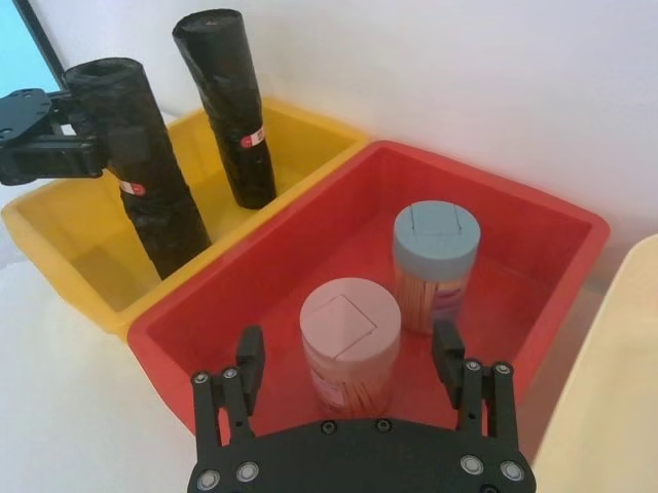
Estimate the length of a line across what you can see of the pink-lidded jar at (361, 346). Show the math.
Physical size ≈ 4.5 cm
Edges: (303, 346), (400, 346)
Size in pixels = 400 − 303 = 97 px
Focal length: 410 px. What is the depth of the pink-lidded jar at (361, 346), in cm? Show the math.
Depth = focal length × physical size ÷ size in pixels = 410 × 4.5 ÷ 97 = 19.0 cm
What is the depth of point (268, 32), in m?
0.358
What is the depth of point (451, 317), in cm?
26.4
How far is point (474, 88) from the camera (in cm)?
27.9
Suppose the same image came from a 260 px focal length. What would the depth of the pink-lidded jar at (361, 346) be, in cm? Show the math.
Depth = focal length × physical size ÷ size in pixels = 260 × 4.5 ÷ 97 = 12.1 cm
